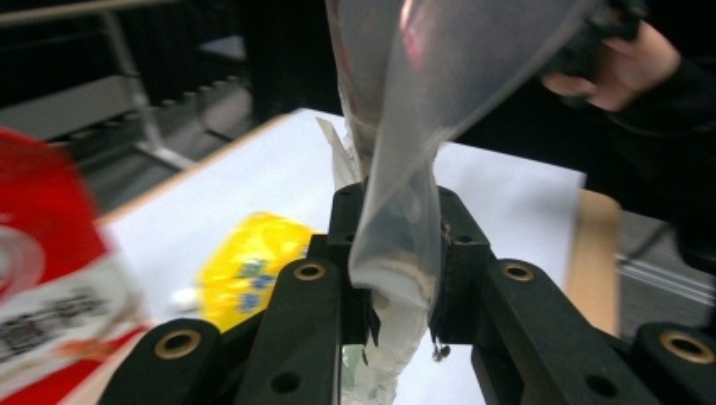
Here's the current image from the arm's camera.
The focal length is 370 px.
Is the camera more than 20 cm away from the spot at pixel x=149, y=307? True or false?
true
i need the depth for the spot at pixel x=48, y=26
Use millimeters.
1349
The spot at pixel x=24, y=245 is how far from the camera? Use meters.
0.20
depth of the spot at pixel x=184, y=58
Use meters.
2.07
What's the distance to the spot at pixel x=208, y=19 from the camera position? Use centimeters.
203
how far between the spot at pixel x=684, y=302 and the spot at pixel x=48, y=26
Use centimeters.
236
